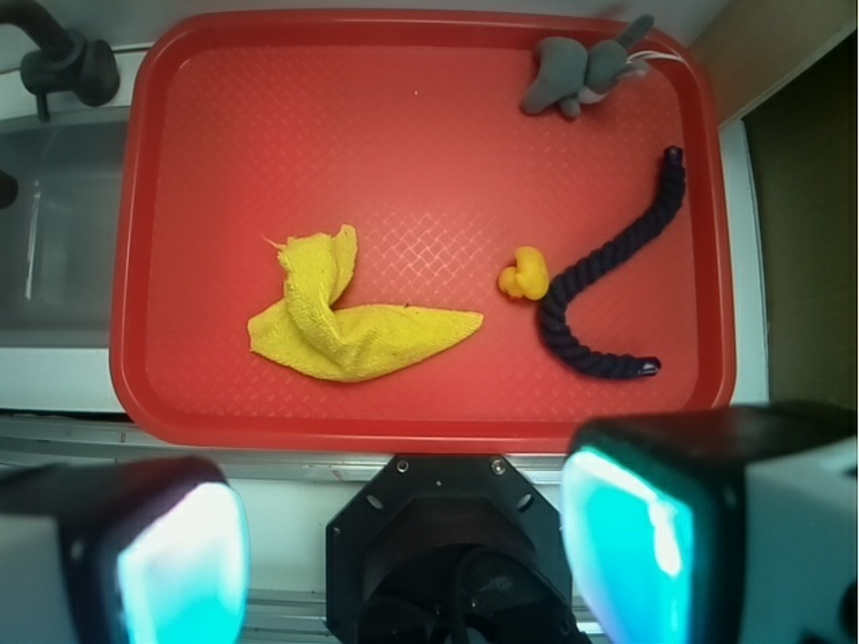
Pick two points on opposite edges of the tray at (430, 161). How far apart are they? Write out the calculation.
Physical size ≈ 40.0 cm
Opposite edges: (118, 232), (726, 232)
Apparent size = 726 − 118 = 608 px
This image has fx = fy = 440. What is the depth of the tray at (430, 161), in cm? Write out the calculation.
Distance from the camera = focal length × physical size ÷ apparent size = 440 × 40.0 ÷ 608 = 28.9 cm
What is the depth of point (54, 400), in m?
0.28
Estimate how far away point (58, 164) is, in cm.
30.2
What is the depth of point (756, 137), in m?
0.30
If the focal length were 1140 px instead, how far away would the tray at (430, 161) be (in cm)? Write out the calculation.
Distance from the camera = focal length × physical size ÷ apparent size = 1140 × 40.0 ÷ 608 = 75.0 cm
